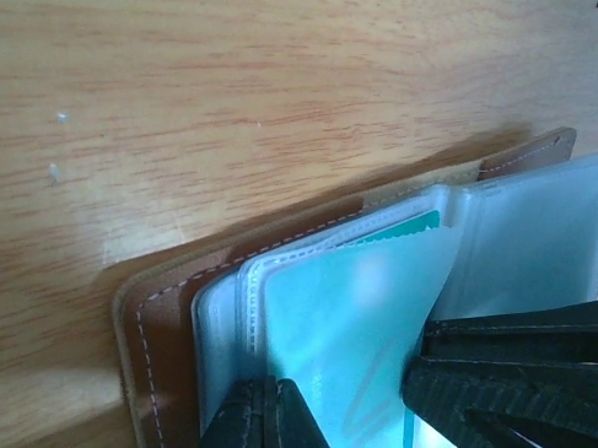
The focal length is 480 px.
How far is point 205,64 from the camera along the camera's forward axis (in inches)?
2.92

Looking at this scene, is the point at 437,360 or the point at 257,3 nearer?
the point at 257,3

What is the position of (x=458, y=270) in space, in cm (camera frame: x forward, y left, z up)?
(13.3, -4.3, -1.3)

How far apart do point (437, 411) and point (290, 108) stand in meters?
0.088

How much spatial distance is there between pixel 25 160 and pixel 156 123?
0.064 ft

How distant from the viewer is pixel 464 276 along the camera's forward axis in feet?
0.440

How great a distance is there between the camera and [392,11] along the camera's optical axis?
0.330 feet

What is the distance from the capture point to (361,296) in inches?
4.18

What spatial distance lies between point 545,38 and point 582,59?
34 millimetres

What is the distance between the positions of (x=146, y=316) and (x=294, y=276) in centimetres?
2.9

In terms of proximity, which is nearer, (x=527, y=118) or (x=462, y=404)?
(x=462, y=404)

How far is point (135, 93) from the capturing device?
6.8 centimetres

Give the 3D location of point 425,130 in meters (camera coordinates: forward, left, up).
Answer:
(0.121, -0.031, 0.023)

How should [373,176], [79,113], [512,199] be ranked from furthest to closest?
[512,199]
[373,176]
[79,113]

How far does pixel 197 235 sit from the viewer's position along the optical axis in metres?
0.082

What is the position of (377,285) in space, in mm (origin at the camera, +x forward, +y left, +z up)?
(109, -17, -14)

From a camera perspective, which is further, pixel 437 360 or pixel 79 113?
pixel 437 360

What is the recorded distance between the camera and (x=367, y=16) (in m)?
0.096

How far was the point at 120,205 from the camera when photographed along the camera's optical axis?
71mm

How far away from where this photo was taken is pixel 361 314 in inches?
4.26

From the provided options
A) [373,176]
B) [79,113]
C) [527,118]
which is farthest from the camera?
[527,118]

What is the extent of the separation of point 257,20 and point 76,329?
5.7 centimetres
